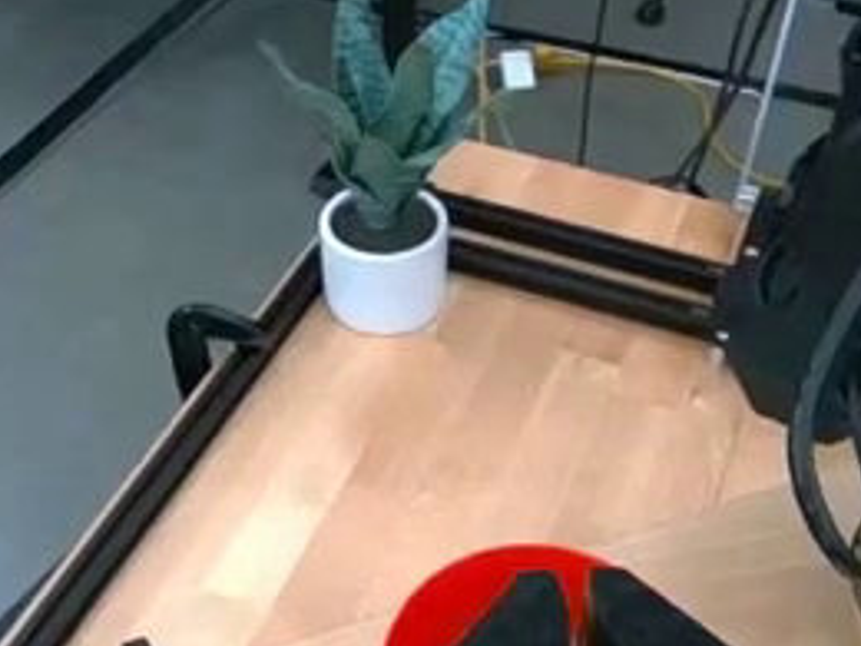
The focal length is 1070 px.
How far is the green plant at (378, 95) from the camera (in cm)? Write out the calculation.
Physical size ≈ 13.3 cm
Opposite edges: (321, 129), (481, 35)
Size in pixels = √((481 - 321)² + (129 - 35)²) = 186 px
Distance = focal length · physical size / size in pixels = 1070 · 13.3 / 186 = 76.5 cm
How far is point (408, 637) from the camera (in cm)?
43.5
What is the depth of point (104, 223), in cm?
228.3
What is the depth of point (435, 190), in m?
0.95
